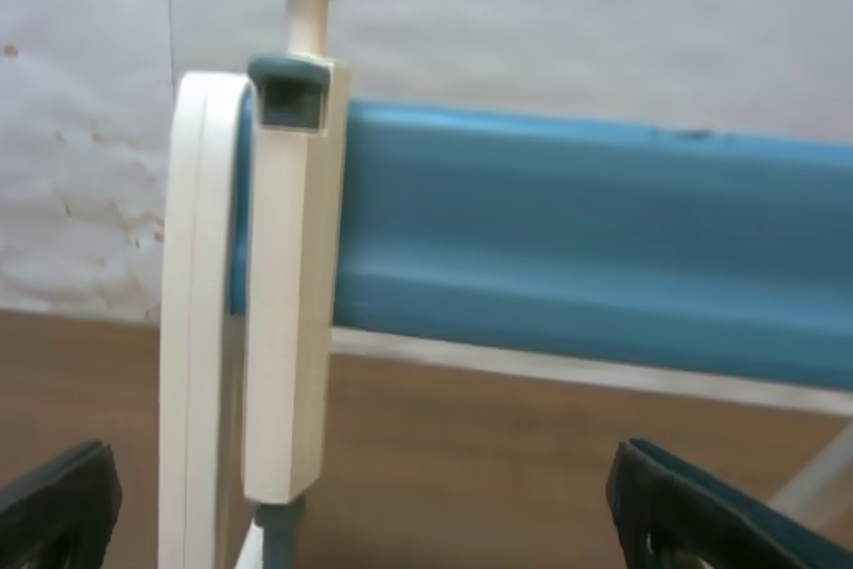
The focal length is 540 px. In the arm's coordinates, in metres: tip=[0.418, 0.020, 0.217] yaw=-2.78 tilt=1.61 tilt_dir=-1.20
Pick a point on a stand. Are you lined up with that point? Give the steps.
Stand: pixel (614, 228)
Where the gripper would land if lowered straight down: below the picture
Offset right in the picture ≈ 0.073 m
Offset up in the picture ≈ 0.078 m
Picture right, in the arm's axes = (cos(yaw), sin(yaw)) = (cos(-2.78), sin(-2.78)) = (-0.935, -0.354)
Picture up, in the arm's axes = (-sin(yaw), cos(yaw)) = (0.354, -0.935)
Move = offset right × picture right + offset up × picture up = 0.073 × (-0.935, -0.354) + 0.078 × (0.354, -0.935) = (-0.041, -0.099) m
New position = tip + move = (0.418, 0.020) + (-0.041, -0.099) = (0.377, -0.079) m
Length of the move = √((-0.041)² + (-0.099)²) = 0.107 m
Lined up (within 0.02 m)? 0.107 ≥ 0.02, so no
